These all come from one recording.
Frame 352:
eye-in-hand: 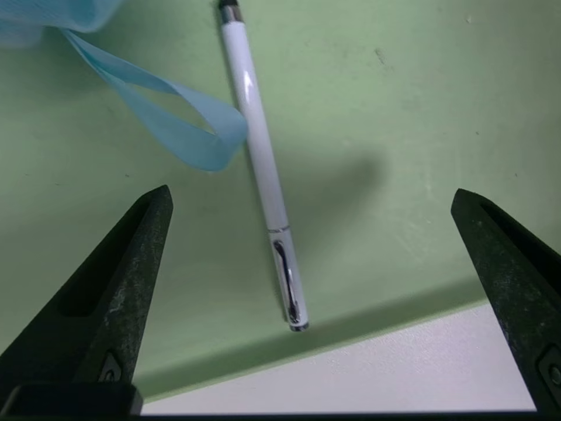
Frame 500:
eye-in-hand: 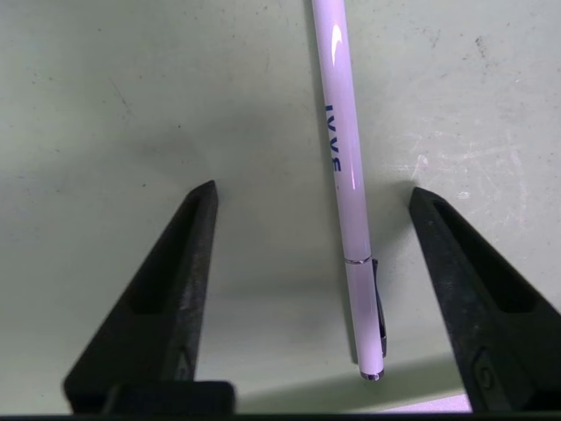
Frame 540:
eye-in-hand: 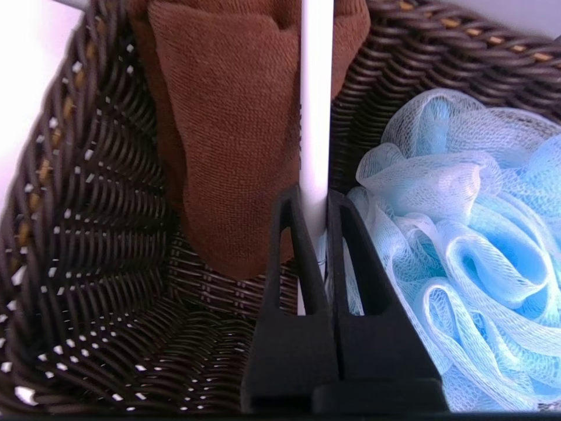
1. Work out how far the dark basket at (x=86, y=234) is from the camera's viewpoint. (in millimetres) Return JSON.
{"answer_mm": 150}
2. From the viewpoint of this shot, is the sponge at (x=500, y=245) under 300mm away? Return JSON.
{"answer": true}
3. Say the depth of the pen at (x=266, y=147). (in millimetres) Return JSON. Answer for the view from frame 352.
{"answer_mm": 153}
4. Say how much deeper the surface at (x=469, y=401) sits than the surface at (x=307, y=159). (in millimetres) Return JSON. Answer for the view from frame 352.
{"answer_mm": 30}
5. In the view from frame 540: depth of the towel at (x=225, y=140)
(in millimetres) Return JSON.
{"answer_mm": 132}
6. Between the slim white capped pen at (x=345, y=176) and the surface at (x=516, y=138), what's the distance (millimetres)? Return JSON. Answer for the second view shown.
{"answer_mm": 57}
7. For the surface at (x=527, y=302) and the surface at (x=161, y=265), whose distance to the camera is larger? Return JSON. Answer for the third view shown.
{"answer": "surface at (x=161, y=265)"}
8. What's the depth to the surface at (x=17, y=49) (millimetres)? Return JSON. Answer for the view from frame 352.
{"answer_mm": 146}
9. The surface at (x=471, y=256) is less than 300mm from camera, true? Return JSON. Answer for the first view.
{"answer": true}
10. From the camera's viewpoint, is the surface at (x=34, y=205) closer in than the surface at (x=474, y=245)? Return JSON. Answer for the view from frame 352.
{"answer": false}
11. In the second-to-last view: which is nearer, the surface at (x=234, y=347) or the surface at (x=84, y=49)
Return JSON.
{"answer": "surface at (x=84, y=49)"}
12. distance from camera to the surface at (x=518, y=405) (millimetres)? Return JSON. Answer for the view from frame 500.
{"answer_mm": 69}
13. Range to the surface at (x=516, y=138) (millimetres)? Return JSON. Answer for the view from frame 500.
{"answer_mm": 121}
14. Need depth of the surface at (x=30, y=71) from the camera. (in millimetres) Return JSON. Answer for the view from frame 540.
{"answer_mm": 246}
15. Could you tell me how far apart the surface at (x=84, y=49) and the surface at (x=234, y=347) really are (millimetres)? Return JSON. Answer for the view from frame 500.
{"answer_mm": 112}
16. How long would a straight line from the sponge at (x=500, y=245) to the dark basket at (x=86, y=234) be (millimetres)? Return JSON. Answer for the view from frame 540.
{"answer_mm": 162}
